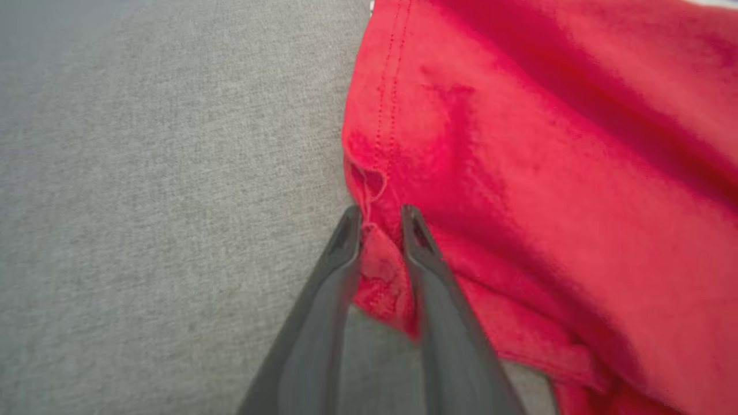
Seen from the camera, the surface at [573, 315] lies at a depth of 0.081 m.
The depth of the surface at [191, 25] is 0.154 m.
The surface at [144, 198] is at a depth of 0.103 m.
The z-distance from the camera to the surface at [121, 68] is 0.136 m.
The straight-line distance between the surface at [379, 34] and the surface at [223, 274] is 0.124 m.
